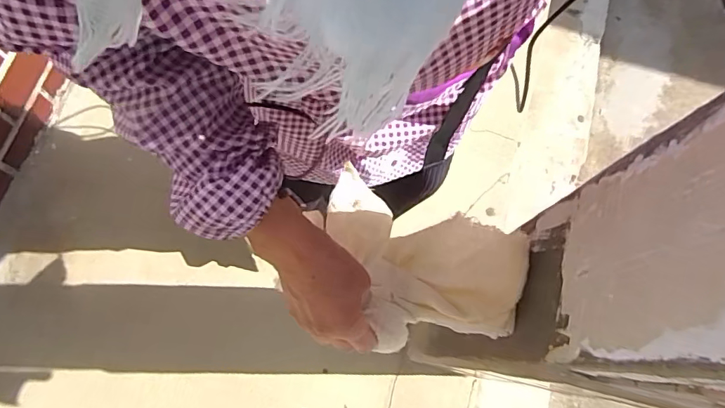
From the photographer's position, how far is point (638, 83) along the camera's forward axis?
173.3 cm

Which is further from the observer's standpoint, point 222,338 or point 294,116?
point 222,338

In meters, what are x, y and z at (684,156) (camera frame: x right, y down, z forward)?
(0.196, -0.029, 0.299)

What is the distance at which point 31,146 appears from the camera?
1.20m

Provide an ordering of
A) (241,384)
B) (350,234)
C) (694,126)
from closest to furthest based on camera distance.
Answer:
(694,126), (350,234), (241,384)

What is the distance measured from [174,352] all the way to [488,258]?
967 mm

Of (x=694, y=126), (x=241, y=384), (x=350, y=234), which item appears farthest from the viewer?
(x=241, y=384)

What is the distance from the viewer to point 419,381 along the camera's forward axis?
47.69 inches

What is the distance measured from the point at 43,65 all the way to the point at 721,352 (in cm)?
142.6

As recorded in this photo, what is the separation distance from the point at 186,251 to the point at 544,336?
0.98 m

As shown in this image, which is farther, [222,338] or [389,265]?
[222,338]

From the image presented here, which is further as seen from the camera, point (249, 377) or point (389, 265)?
point (249, 377)

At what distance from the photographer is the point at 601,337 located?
1.138ft

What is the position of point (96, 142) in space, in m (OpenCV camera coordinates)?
(-0.711, -0.163, 1.258)

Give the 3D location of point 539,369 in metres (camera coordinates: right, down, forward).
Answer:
(0.163, 0.152, 0.447)

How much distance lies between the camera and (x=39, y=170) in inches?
47.55

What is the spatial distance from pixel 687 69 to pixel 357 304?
178.9cm

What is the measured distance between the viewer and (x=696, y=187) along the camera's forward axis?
11.08 inches

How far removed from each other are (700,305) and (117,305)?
1242 millimetres

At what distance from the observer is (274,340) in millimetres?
1224

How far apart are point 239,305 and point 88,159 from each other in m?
0.55

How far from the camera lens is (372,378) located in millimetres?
1197

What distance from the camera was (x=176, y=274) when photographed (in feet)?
3.90
